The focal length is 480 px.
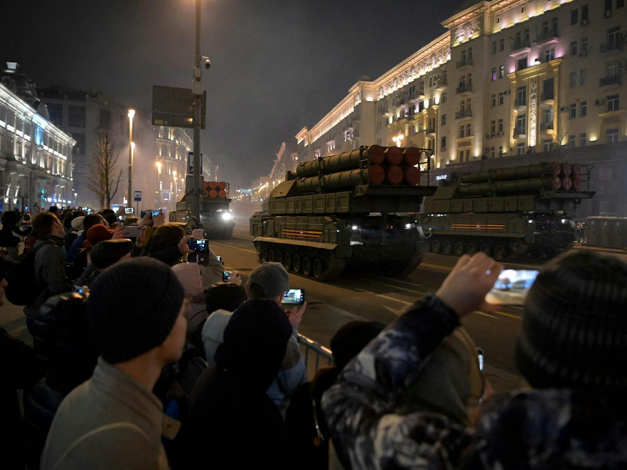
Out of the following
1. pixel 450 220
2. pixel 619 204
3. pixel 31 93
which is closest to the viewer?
pixel 450 220

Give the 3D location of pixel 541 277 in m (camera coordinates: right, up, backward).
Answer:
(0.59, -0.11, -1.23)

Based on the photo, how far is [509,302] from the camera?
1437 millimetres

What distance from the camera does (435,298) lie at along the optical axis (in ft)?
4.42

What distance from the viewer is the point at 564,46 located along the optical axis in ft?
127

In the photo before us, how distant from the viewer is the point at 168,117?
1377 cm

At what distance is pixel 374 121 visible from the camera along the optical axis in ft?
234

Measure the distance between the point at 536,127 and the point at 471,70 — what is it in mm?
10510

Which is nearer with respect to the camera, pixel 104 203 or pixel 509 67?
pixel 104 203

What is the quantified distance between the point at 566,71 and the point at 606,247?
19.0 metres

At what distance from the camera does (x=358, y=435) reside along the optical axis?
120 cm

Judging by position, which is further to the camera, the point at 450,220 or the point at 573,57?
the point at 573,57

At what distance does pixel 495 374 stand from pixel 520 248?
588 inches

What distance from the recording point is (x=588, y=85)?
36.9 metres

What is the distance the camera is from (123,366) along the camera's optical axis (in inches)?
65.5

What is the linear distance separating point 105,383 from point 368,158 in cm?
1247

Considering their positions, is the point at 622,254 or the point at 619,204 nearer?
the point at 622,254

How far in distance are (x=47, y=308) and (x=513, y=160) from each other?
44.3 metres

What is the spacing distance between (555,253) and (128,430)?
22668 mm

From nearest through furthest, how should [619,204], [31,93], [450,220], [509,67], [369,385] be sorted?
[369,385], [450,220], [619,204], [509,67], [31,93]

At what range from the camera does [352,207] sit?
14.0 m

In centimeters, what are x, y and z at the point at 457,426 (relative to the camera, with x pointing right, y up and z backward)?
(34, -45, -114)

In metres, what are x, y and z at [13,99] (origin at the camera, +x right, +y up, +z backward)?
(-29.63, 13.37, -48.48)
